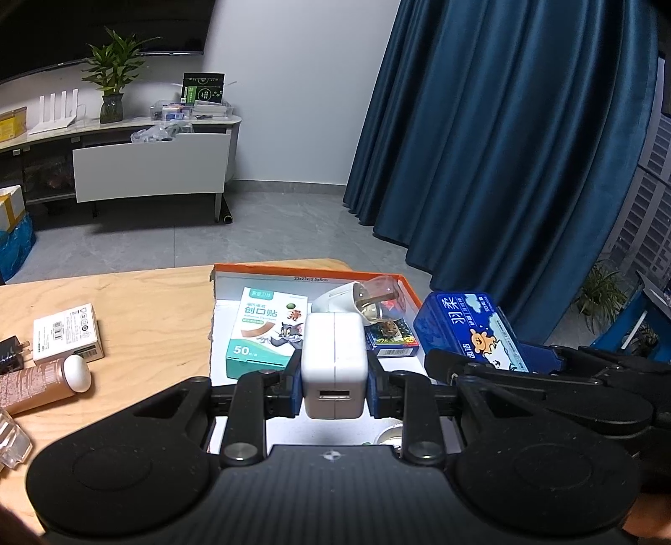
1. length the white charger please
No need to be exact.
About 2 inches
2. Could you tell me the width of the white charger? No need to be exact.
About 1 inch
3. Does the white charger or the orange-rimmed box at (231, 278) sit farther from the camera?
The orange-rimmed box
